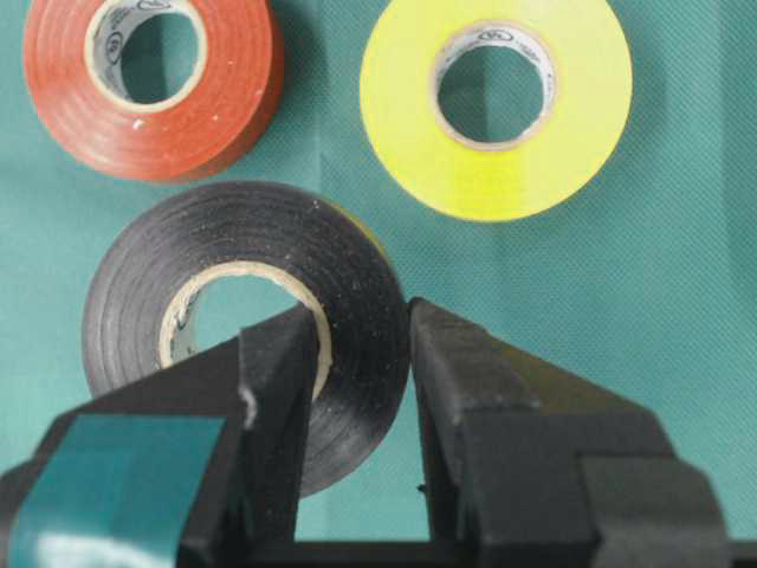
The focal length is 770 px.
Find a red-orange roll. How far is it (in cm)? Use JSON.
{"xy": [185, 136], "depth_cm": 22.1}
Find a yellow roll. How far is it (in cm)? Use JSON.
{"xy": [471, 180], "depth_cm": 21.4}
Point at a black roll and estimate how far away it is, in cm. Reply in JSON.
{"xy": [282, 227], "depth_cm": 15.2}
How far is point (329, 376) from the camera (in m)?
0.156
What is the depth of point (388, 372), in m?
0.155
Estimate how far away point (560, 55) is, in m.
0.210
